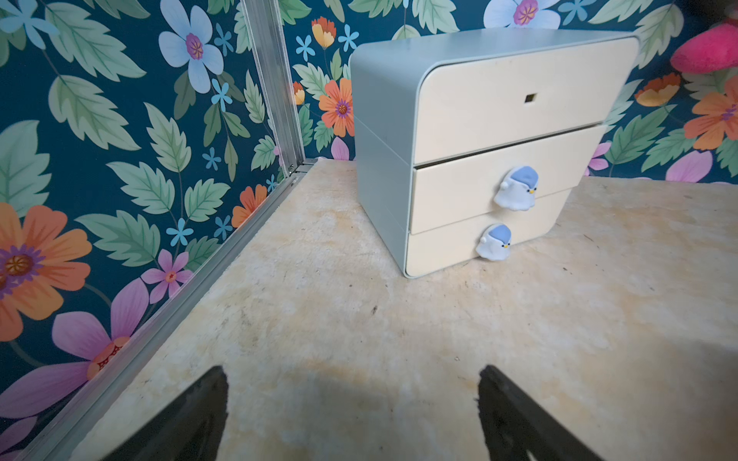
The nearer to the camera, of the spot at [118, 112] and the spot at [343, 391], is the spot at [343, 391].
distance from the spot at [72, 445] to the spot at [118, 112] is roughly 0.248 metres
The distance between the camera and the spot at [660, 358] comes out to 0.178 metres.
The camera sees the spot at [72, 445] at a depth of 0.167 metres.
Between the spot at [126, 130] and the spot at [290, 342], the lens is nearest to the spot at [290, 342].
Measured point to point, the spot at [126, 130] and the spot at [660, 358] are 0.468 metres apart.
